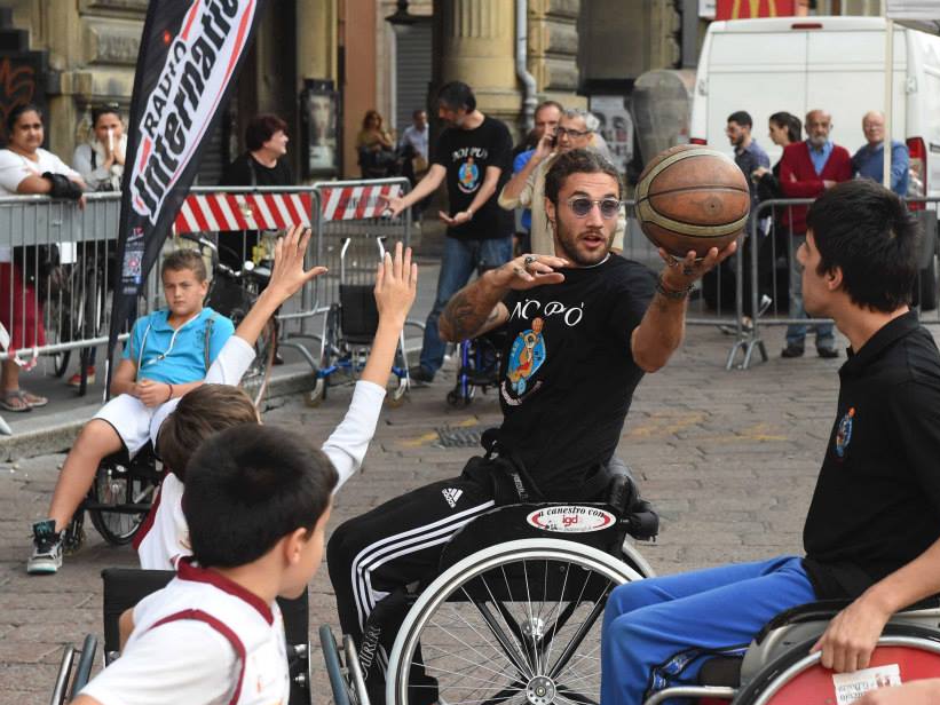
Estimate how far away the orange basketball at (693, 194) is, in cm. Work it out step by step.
Edges: (634, 200), (751, 200)
Actual span ≈ 29.5 cm
Span in the image = 751 - 634 = 117 px
Focal length ≈ 1730 px
Distance = focal length × actual span / span in the image = 1730 × 29.5 / 117 = 436.2 cm
